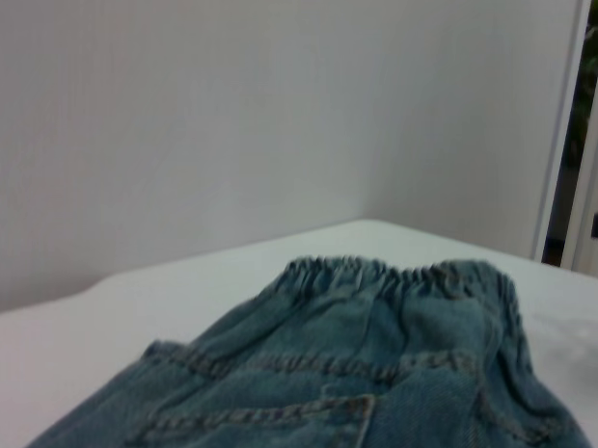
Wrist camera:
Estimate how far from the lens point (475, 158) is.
Estimated at 95.1 cm.
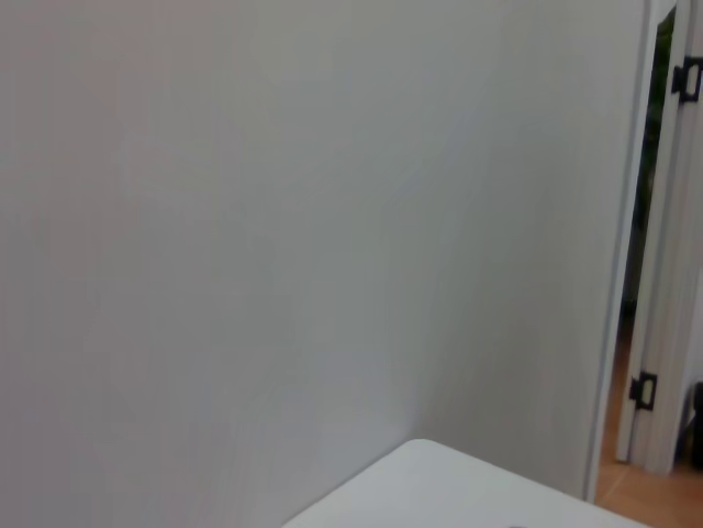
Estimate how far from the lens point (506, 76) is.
Estimated at 75.9 cm.
